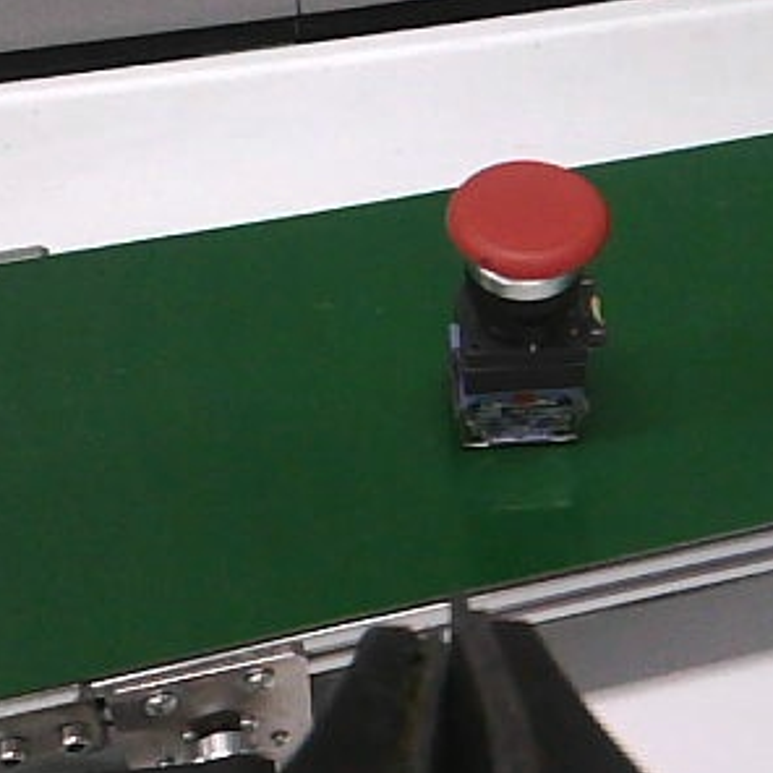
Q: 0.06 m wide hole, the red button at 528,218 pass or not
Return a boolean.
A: True
